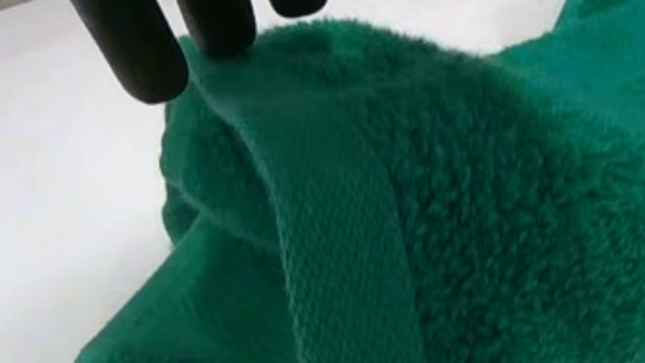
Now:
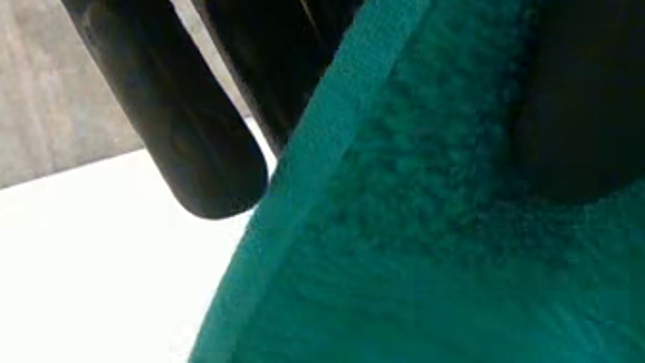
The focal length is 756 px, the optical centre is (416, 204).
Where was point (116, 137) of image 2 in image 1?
out of view
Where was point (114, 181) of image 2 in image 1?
out of view
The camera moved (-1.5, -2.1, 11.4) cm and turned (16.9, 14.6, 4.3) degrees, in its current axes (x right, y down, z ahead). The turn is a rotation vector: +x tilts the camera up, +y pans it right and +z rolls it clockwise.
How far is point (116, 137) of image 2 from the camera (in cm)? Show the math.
Same point in image 1: out of view, so can't triangulate
Depth by eye ≈ 60.5 cm
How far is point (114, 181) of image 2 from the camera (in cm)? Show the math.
Same point in image 1: out of view, so can't triangulate
Depth by eye ≈ 53.3 cm
